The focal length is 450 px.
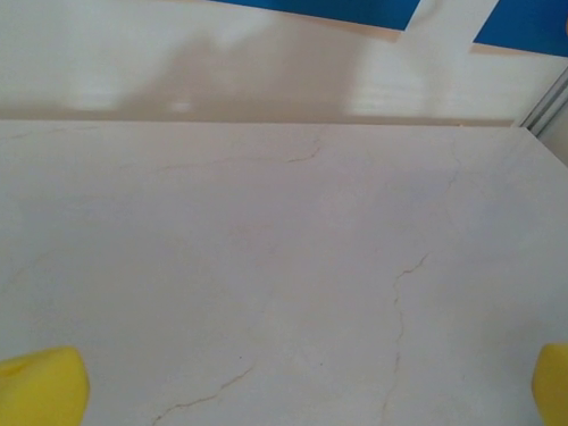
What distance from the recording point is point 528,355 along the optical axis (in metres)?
0.407

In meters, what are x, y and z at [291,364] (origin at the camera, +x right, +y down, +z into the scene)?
(0.006, 0.111, 0.330)

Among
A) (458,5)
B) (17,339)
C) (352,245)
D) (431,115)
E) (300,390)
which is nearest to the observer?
(17,339)

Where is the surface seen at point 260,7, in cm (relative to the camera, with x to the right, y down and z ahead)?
(-2.3, -20.8, 44.6)

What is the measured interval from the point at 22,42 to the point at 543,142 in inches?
32.00

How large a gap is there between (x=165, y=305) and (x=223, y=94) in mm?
269

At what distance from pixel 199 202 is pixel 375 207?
0.192 m

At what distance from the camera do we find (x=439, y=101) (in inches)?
26.19

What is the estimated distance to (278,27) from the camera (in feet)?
1.546

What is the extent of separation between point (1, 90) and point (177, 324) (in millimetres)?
277

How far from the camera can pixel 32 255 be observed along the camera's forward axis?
32.7 centimetres

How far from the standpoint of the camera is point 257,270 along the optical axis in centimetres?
38.0

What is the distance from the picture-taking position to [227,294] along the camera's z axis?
1.161 ft

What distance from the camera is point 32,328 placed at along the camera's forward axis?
11.54 inches

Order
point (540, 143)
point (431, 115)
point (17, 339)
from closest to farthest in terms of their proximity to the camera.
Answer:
point (17, 339) < point (431, 115) < point (540, 143)

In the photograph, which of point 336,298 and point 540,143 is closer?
point 336,298

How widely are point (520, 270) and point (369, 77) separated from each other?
298mm

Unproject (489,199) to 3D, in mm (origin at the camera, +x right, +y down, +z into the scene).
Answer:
(268, -18, 571)

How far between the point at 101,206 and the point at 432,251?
323mm

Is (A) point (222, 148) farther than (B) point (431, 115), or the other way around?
(B) point (431, 115)

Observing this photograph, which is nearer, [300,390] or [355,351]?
[300,390]

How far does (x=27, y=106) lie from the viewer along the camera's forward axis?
0.430 metres

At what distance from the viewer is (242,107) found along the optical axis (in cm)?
53.3
